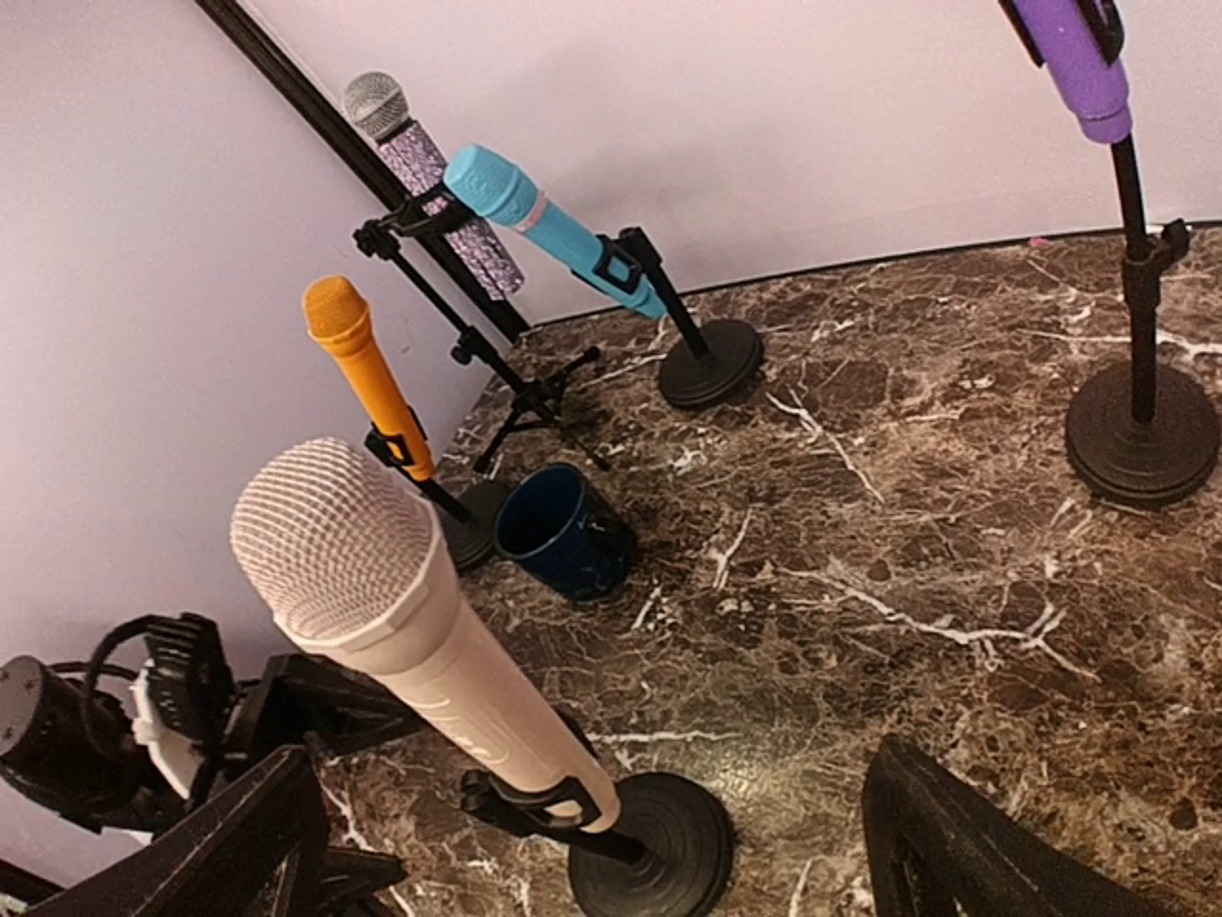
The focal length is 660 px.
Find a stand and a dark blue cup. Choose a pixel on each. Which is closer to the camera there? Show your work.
Stand: pixel (1138, 421), depth ≈ 31.1 cm
Dark blue cup: pixel (562, 535), depth ≈ 47.5 cm
Depths: 31.1 < 47.5
Answer: stand
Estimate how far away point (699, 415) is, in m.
0.603
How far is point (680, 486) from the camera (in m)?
0.559
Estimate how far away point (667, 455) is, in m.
0.594
